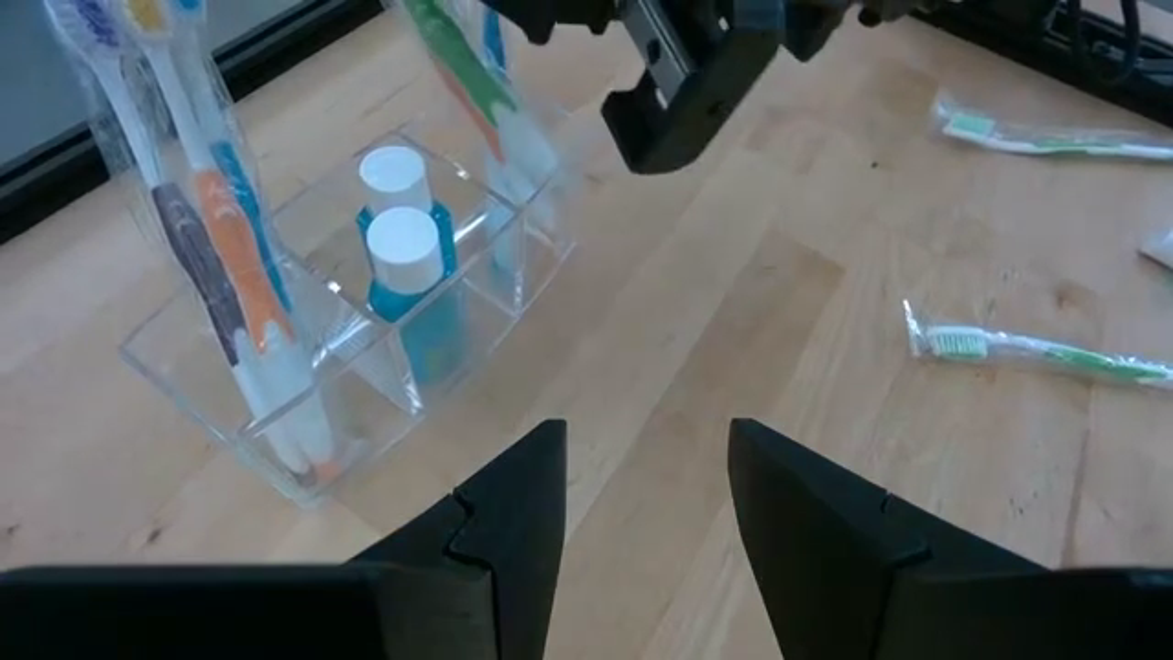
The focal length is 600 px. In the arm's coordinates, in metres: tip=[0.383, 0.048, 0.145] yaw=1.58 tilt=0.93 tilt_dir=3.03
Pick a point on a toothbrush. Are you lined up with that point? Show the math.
Toothbrush: pixel (176, 213)
Spot straight below the gripper: (562, 587)
Gap right in the image ≈ -0.126 m
Gap up in the image ≈ 0.080 m
Image right, in the arm's axes = (cos(yaw), sin(yaw)) = (cos(1.58), sin(1.58)) = (-0.009, 1.000)
Image up, in the arm's axes = (-sin(yaw), cos(yaw)) = (-1.000, -0.009)
Move = gap right × image right + gap up × image up = -0.126 × (-0.009, 1.000) + 0.080 × (-1.000, -0.009) = (-0.079, -0.127) m
New position = tip + move = (0.383, 0.048) + (-0.079, -0.127) = (0.304, -0.079) m
Distance to move = √((-0.079)² + (-0.127)²) = 0.150 m
Lined up (within 0.02 m)? 0.150 ≥ 0.02, so no
